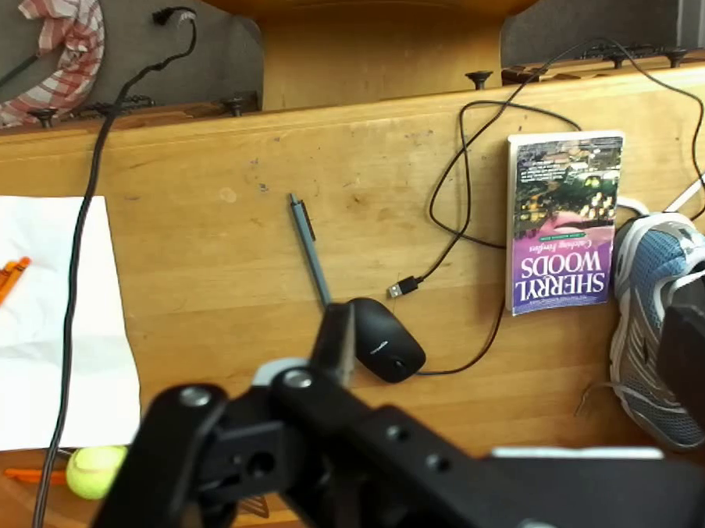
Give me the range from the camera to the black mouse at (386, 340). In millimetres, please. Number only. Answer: 582
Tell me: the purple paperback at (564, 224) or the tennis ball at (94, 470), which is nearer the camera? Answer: purple paperback
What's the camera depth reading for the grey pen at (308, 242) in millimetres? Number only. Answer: 567
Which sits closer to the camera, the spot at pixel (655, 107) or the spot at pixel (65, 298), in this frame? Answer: spot at pixel (655, 107)
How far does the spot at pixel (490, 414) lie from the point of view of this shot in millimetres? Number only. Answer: 640
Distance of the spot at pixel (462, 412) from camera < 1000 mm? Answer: Yep.
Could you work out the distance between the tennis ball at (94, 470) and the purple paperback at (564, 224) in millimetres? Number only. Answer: 539
